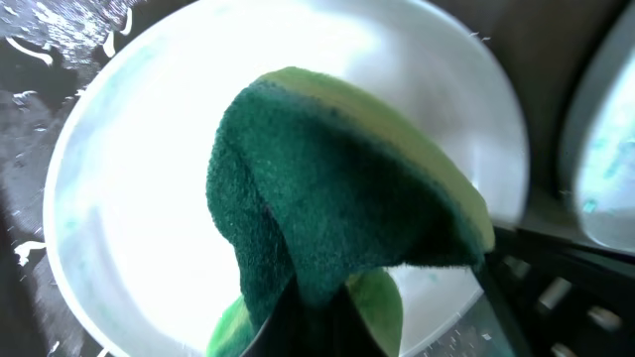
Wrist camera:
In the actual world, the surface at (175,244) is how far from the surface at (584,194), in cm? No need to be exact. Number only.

21

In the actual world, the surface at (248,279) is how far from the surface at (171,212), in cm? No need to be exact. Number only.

6

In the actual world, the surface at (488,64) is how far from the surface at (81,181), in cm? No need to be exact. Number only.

16

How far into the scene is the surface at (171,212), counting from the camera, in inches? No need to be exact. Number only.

5

